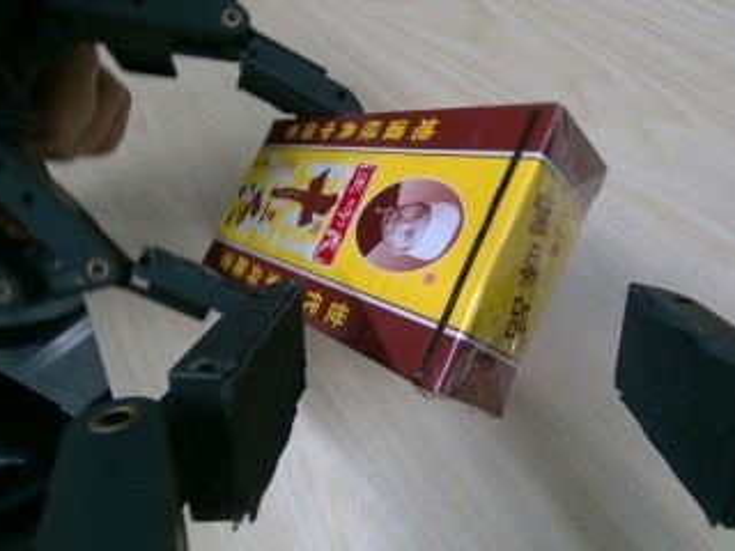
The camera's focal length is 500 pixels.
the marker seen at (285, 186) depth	not in frame
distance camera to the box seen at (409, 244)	107 mm
